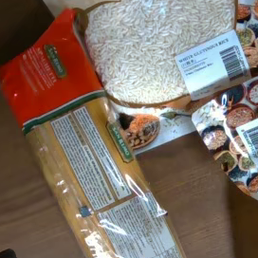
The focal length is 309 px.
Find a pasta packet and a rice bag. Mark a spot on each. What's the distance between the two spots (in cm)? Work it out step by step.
Pasta packet: pixel (110, 212), depth ≈ 23.5 cm
Rice bag: pixel (157, 41), depth ≈ 23.5 cm
Gap in the image plane ≈ 13.6 cm
Depth gap = 23.5 − 23.5 = 0.0 cm
Straight-line distance = √(gap in the image plane² + depth gap²) = √(13.6² + 0.0²) = 13.6 cm
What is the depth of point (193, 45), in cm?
23.4
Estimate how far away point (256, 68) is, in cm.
23.5
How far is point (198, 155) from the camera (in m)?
0.273
